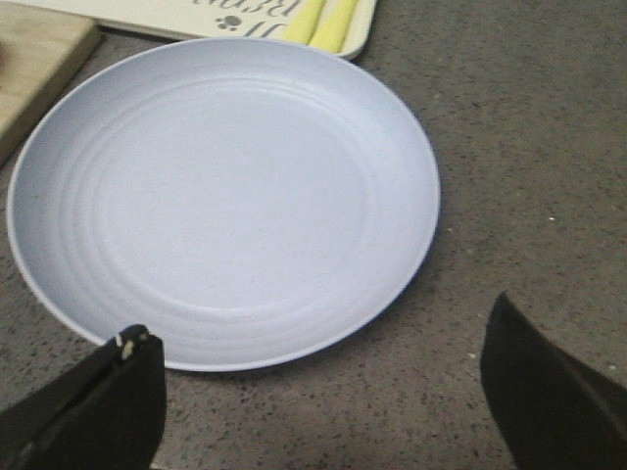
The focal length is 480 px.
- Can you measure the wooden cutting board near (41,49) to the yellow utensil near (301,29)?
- ~18.5 cm
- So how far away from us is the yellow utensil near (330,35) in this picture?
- ~37.1 cm
